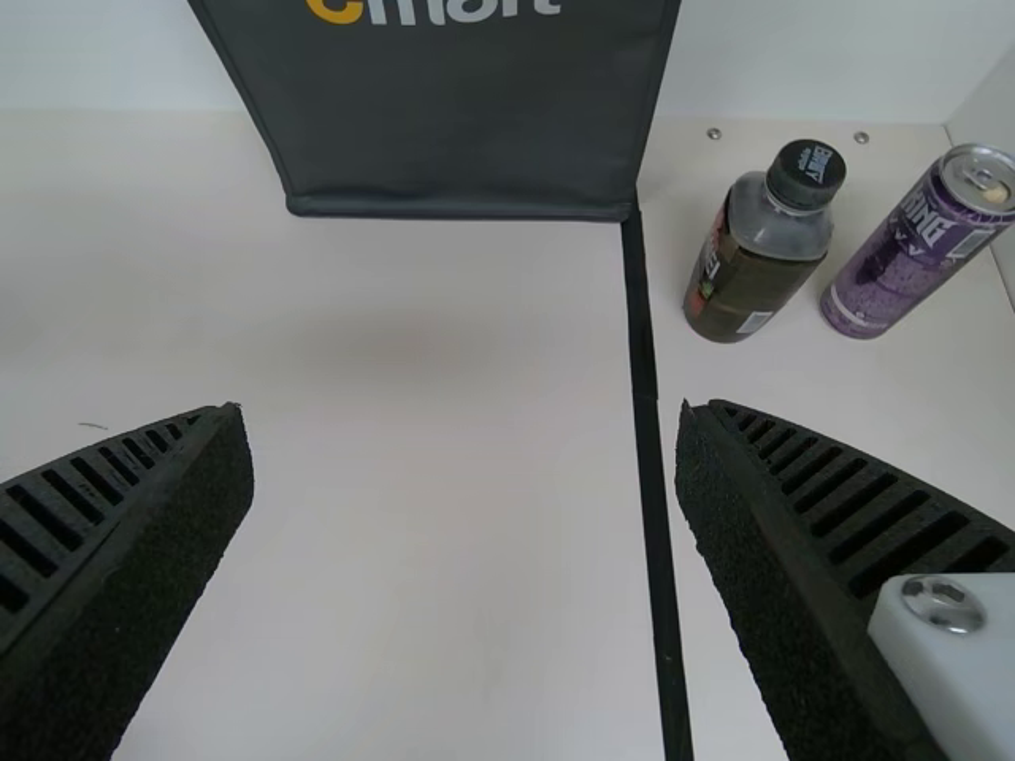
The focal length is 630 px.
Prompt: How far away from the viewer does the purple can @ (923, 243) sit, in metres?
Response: 0.395

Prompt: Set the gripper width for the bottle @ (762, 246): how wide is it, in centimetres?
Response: 7.1

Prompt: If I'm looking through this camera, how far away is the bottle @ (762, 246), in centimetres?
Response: 38.6

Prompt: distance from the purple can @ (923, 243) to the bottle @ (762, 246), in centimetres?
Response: 10.9

